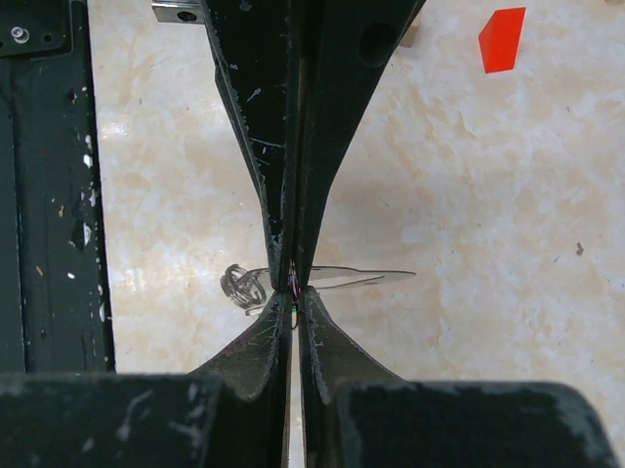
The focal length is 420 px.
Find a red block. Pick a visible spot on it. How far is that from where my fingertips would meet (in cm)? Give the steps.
Where the fingertips would meet: pixel (297, 295), depth ≈ 14.9 cm
Red block: pixel (499, 36), depth ≈ 34.2 cm
Forward = object depth − fingertip depth = 34.2 − 14.9 = 19.3 cm
Right of the fingertips ≈ 16.0 cm
Down from the fingertips ≈ -18.4 cm
Distance = √(forward² + right² + down²) = √(19.3² + 16.0² + (-18.4)²) = 31.1 cm
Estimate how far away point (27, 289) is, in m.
0.333
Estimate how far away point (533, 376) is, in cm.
32.9
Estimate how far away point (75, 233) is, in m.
0.340
